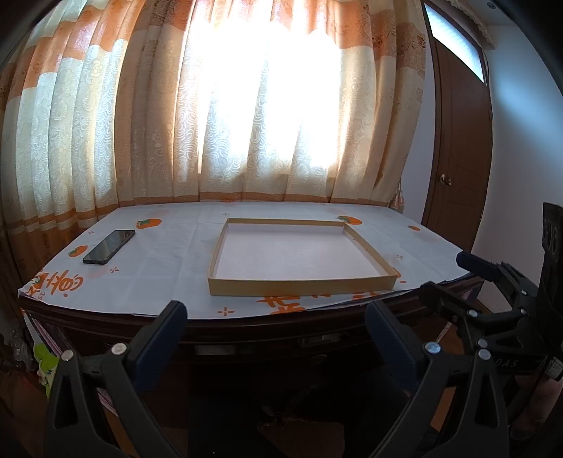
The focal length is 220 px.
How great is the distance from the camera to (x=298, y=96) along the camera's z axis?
559 millimetres

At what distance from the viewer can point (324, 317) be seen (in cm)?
25.2

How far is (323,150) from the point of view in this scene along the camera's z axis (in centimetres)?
66.6

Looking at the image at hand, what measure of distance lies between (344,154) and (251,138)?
1.048 feet

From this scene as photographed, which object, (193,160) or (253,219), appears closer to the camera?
(253,219)

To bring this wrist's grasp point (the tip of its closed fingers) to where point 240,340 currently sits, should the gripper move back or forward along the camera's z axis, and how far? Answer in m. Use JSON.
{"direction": "forward", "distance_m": 0.109}

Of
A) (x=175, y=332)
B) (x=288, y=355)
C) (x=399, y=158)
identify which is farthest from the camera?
(x=399, y=158)

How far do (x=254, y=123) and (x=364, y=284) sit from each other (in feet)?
1.77

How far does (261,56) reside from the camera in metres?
0.46

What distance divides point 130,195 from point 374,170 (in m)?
0.88

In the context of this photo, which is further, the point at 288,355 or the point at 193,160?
the point at 193,160

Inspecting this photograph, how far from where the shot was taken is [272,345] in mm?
245

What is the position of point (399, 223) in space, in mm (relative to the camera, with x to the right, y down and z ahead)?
(406, -57, 612)

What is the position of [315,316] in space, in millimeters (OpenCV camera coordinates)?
(51, 94, 251)

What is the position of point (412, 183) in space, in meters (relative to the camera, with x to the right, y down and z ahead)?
(0.644, -0.266, 0.831)

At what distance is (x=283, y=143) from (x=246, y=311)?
553 millimetres

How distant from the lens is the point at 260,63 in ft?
1.56

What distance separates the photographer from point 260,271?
1.083 feet

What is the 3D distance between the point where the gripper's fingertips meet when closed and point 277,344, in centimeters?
14.9

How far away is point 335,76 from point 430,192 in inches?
29.35

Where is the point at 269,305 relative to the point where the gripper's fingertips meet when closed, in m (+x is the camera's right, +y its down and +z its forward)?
(-0.007, 0.045, 0.127)

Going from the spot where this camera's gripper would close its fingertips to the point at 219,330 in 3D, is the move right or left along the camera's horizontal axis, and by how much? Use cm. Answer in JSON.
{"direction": "left", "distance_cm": 6.4}

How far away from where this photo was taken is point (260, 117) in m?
0.57

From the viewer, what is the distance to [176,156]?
1.899ft

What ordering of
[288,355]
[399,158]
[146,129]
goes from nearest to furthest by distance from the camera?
[288,355], [146,129], [399,158]

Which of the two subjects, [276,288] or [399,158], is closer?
[276,288]

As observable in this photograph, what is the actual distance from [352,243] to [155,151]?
61.9cm
